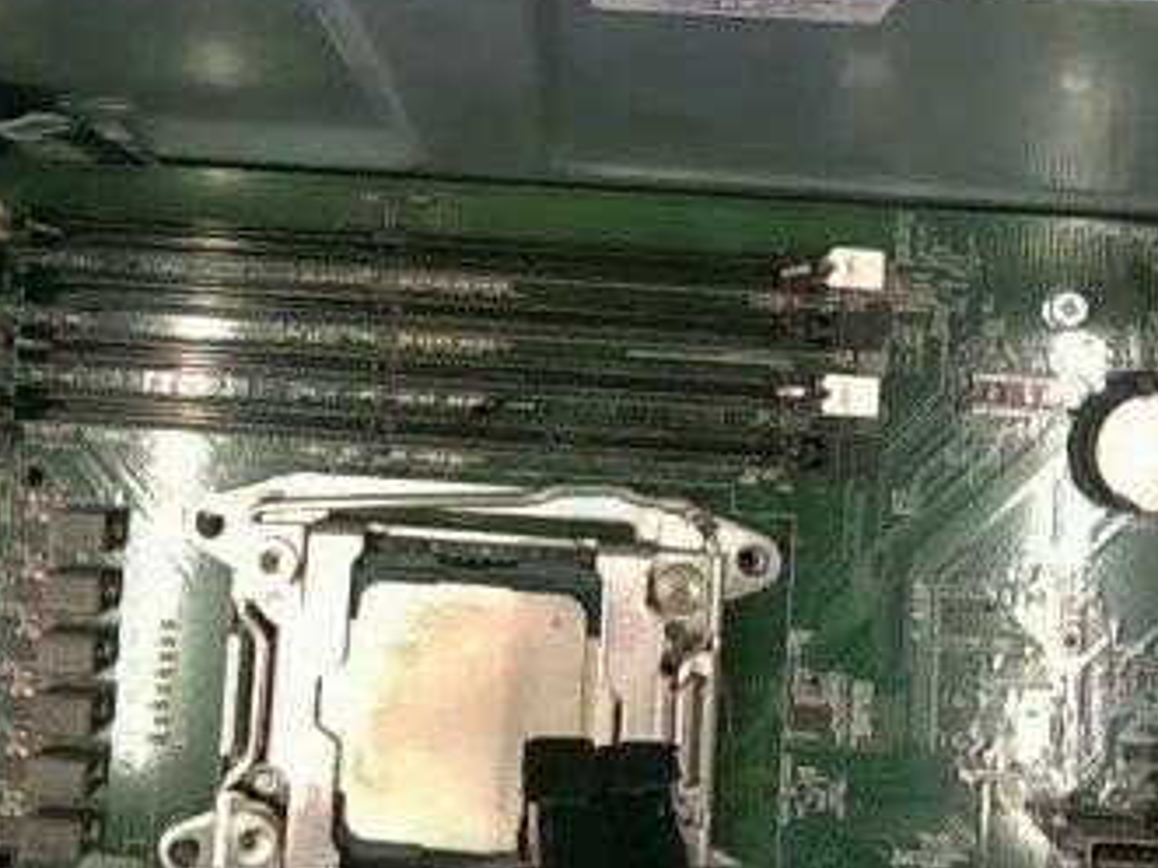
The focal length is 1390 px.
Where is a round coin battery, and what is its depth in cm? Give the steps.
Location: (1138, 446)
Endpoints: (1145, 386), (1145, 512)
Size in the image = 512 − 386 = 126 px
True size ≈ 2.1 cm
Depth = focal length × true size ÷ size in the image = 1390 × 2.1 ÷ 126 = 23.2 cm
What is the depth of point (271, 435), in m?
0.242
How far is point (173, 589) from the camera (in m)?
0.241
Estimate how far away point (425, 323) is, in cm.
24.2
